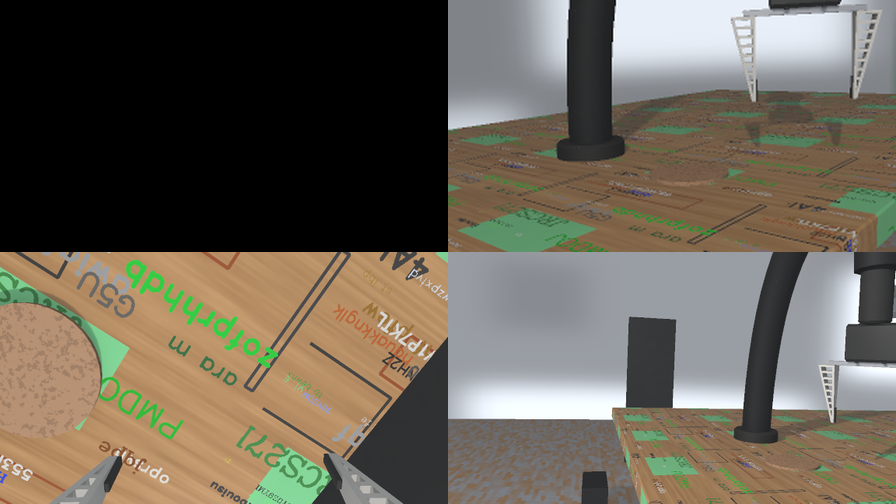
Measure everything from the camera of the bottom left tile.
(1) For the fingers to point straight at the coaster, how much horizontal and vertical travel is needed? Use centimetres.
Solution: Left 10.9cm, then up 1.9cm
